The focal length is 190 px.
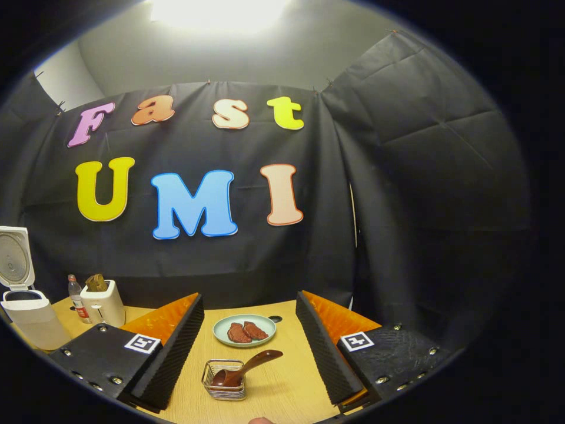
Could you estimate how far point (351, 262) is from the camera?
0.85 meters

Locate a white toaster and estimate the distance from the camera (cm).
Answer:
(103,301), 31.4 cm

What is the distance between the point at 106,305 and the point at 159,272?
0.31m

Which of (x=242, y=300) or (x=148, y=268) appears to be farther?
(x=242, y=300)

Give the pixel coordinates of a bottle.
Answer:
(76, 291)

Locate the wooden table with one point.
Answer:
(277,388)

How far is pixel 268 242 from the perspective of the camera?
0.81 meters

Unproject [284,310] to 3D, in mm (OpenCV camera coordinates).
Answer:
(25, 444, 658)

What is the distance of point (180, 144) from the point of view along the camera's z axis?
739 mm

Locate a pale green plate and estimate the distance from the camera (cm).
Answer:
[243, 330], 47.7 cm

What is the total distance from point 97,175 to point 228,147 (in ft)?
2.24

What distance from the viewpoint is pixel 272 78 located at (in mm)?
1033

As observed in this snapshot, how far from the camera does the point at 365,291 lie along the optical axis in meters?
0.76

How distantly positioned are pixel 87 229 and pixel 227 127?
35.70 inches

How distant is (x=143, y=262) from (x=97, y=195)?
16.76 inches

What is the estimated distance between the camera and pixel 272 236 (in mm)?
823

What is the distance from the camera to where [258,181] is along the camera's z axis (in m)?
0.85

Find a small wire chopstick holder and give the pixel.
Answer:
(228, 395)

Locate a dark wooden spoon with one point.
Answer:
(248, 368)

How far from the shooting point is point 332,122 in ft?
3.22

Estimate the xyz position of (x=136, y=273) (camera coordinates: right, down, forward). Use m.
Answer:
(-0.609, 0.304, 0.579)

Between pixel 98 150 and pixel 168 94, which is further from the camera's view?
pixel 168 94
